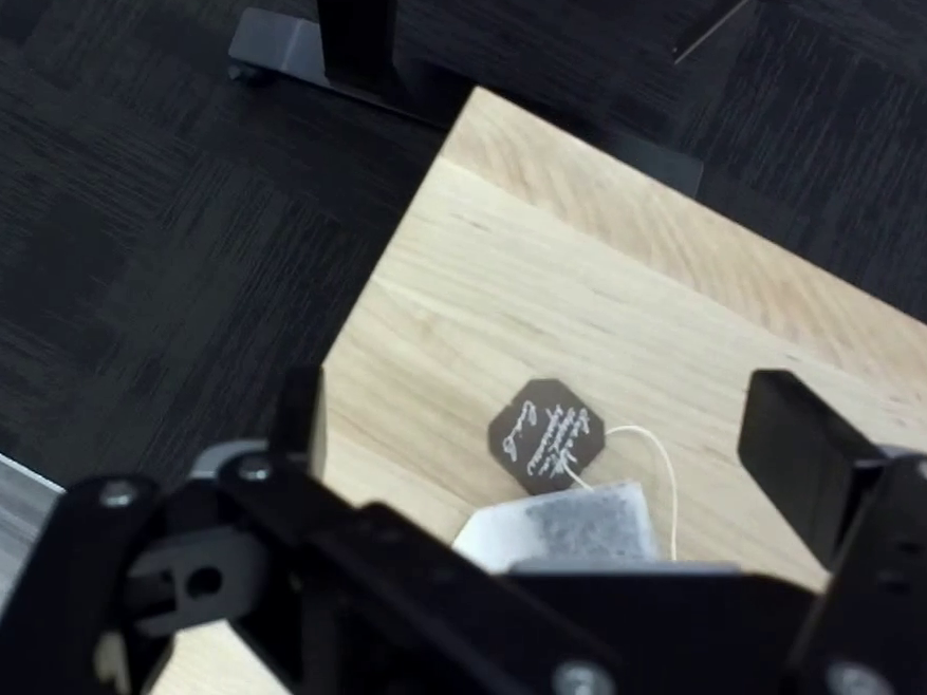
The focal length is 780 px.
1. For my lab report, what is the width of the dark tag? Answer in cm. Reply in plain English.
That'd be about 2.8 cm.
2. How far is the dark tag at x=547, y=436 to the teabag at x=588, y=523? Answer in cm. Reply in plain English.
2.5 cm
